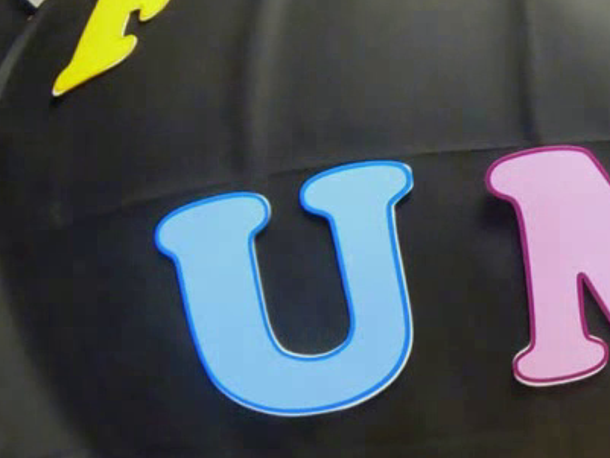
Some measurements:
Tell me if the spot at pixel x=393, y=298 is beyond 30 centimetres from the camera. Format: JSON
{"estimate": true}
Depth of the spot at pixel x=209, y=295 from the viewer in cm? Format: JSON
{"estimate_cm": 59.1}
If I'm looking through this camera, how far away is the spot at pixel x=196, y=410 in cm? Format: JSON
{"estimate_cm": 60.1}
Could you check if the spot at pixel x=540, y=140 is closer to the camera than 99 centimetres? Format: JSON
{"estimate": true}
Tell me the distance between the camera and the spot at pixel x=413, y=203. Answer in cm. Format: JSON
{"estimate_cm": 52.4}
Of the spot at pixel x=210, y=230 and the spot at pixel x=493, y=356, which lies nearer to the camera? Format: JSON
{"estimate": "spot at pixel x=493, y=356"}
